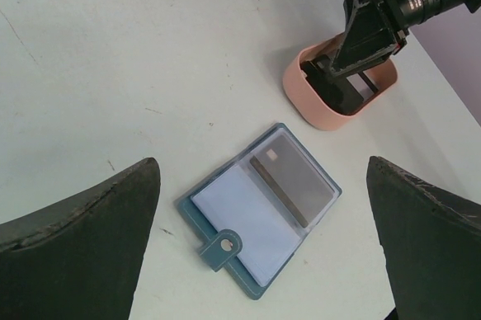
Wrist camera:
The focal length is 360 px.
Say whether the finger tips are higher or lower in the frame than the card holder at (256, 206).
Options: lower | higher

higher

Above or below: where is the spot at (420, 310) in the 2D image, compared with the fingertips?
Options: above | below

below

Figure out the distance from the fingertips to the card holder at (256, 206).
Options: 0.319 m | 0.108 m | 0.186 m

0.186 m

